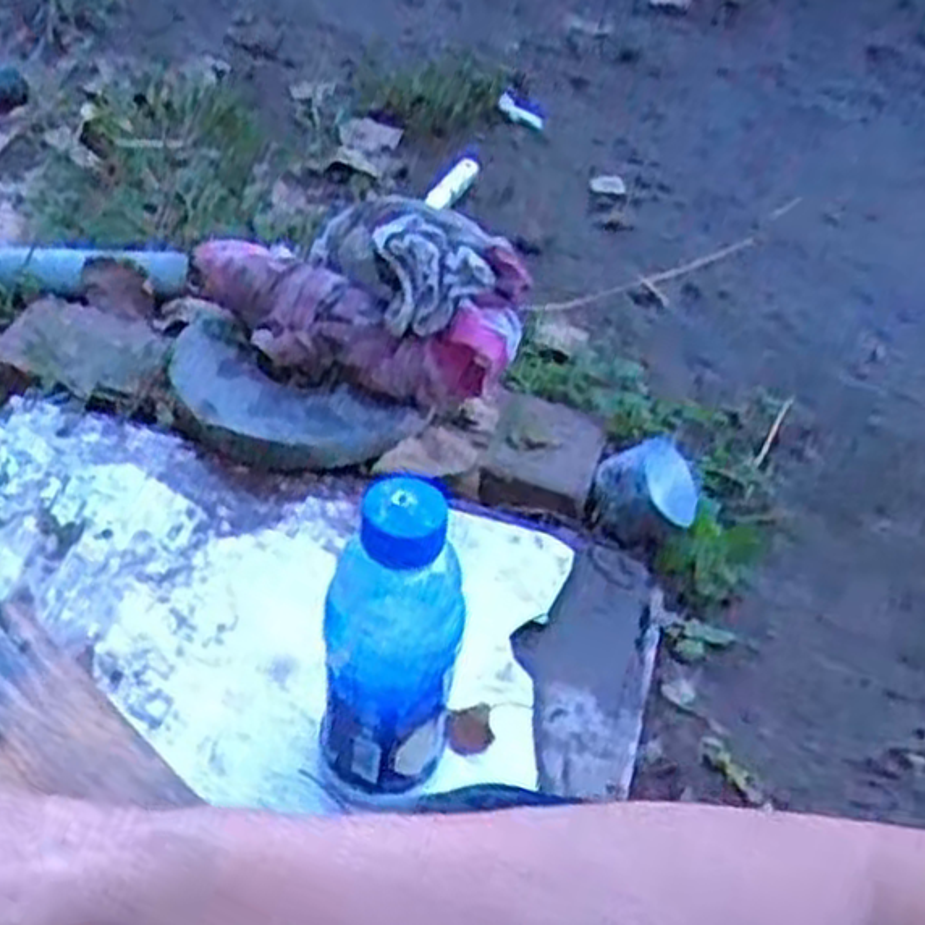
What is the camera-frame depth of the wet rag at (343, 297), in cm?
90.3
